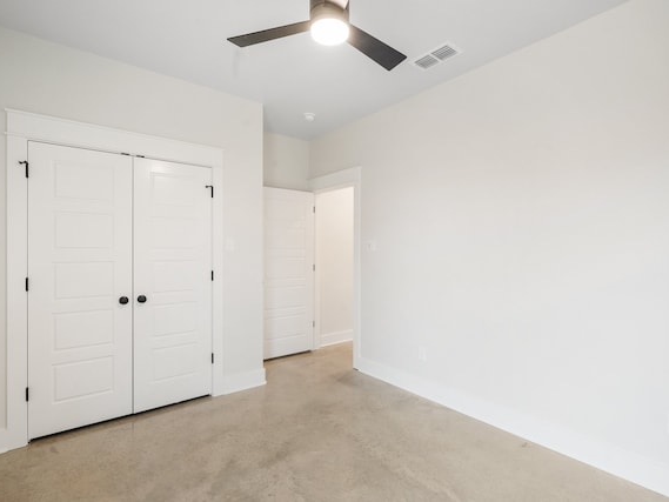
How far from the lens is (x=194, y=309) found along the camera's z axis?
3.21 metres

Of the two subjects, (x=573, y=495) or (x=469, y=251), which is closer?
(x=573, y=495)

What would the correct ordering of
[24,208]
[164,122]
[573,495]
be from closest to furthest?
[573,495], [24,208], [164,122]

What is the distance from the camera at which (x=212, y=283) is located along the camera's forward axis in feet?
10.8

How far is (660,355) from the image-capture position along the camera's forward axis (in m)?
1.94

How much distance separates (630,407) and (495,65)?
262 centimetres

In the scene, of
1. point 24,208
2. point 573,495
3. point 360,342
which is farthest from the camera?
point 360,342

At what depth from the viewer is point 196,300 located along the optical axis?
3.22m

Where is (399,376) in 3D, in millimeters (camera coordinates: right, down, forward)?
(678, 1313, 3491)

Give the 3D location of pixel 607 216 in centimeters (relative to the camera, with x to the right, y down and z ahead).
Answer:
(177, -22, 213)

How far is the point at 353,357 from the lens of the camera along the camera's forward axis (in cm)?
417

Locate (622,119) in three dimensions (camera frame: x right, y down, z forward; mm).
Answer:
(1820, -832, 2072)

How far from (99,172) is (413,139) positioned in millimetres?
2808

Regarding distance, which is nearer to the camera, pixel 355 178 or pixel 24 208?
pixel 24 208

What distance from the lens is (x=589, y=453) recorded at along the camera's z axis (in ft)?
7.15

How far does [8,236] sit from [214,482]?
7.25ft

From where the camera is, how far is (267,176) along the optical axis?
14.7 feet

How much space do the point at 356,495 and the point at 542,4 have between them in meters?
3.17

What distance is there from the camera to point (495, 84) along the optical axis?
270cm

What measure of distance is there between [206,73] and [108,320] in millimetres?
2264

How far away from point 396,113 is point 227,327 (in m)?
2.82

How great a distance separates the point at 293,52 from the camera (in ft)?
8.69

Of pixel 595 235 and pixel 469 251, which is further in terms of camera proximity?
pixel 469 251
